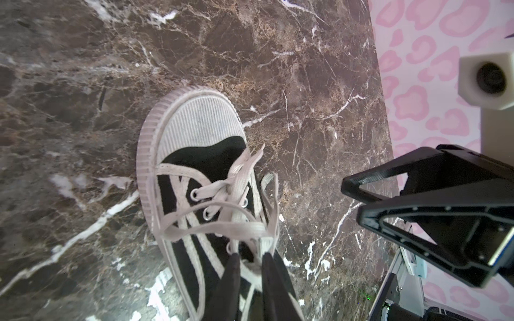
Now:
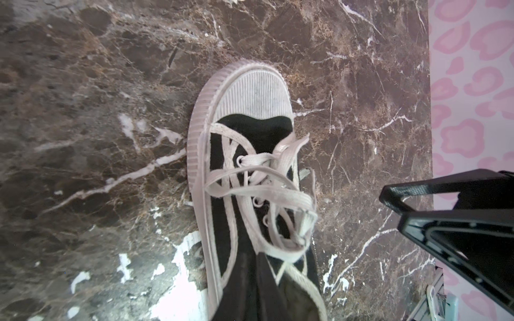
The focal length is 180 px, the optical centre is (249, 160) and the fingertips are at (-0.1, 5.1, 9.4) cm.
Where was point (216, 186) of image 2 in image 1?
[172, 228]
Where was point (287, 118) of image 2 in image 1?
[237, 136]
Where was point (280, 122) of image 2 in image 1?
[231, 142]
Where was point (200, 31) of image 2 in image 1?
[129, 63]
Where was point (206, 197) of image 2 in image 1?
[165, 240]
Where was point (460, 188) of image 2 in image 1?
[406, 169]
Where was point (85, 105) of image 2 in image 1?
[5, 178]
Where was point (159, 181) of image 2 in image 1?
[115, 231]
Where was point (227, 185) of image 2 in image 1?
[184, 223]
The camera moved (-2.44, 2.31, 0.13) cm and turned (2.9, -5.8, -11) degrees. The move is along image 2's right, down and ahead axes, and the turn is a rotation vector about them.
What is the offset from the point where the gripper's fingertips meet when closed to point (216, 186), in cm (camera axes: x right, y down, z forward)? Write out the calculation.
In image 1: (172, 228)
Lens distortion: small
With the camera's turn undone = (172, 228) rotated by (-2.9, 5.8, 11) degrees = (180, 222)
Parallax in x = 180 − 216 = -36 px
Pixels from centre = 180 − 249 = -69 px
Depth = (focal length × move right − pixels from centre × move ahead) / parallax = (180 × (-2.44) − (-69) × 0.13) / (-36) = (-439.2 − (-8.97)) / (-36) = -430.23 / (-36) = 12.0 cm
Right of the camera = (x − centre x) × depth / focal length = (216 − 249) × 12.0 / 180 = -2.2 cm
Down from the camera = (y − centre y) × depth / focal length = (186 − 160) × 12.0 / 180 = 1.7 cm
Offset = (right, down, depth) − fingertips = (-2.2, 1.7, 12.0) − (-0.1, 5.1, 9.4) = (-2.1, -3.4, 2.6) cm
If I closed now, would that point be between the fingertips? no
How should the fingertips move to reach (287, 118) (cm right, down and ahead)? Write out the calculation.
In image 1: (237, 136)
Lens distortion: small
With the camera's turn undone = (237, 136) rotated by (-2.9, 5.8, 11) degrees = (259, 145)
Parallax in x = 259 − 287 = -28 px
Pixels from centre = 259 − 249 = 10 px
Depth = (focal length × move right − pixels from centre × move ahead) / parallax = (180 × (-2.44) − 10 × 0.13) / (-28) = (-439.2 − 1.3) / (-28) = -440.5 / (-28) = 15.7 cm
Right of the camera ≈ 3.3 cm
Down from the camera ≈ -3.5 cm
Offset = (right, down, depth) − fingertips = (3.3, -3.5, 15.7) − (-0.1, 5.1, 9.4) = (3.4, -8.6, 6.3) cm
If I closed now, would that point be between the fingertips? no
